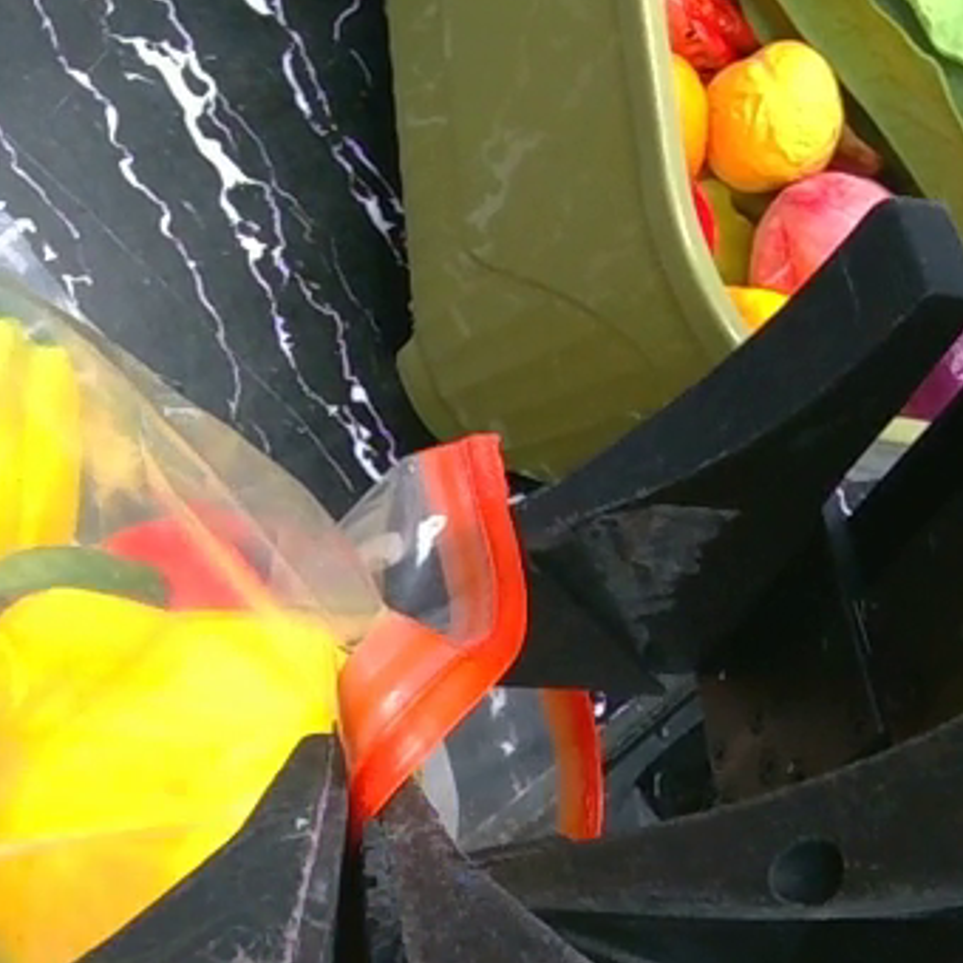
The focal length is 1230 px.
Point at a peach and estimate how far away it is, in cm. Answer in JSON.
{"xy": [819, 208], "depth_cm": 48.3}
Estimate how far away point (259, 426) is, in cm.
45.7
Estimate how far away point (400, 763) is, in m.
0.125
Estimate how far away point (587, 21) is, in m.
0.382
